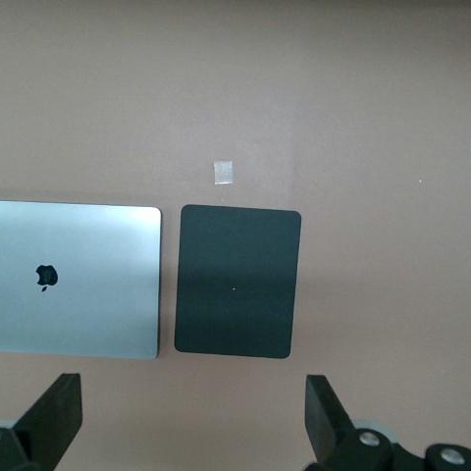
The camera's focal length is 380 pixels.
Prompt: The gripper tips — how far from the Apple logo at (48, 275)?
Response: 41.8 cm

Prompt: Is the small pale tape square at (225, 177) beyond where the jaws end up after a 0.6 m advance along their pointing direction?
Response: nope

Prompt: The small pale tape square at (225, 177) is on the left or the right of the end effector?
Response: right

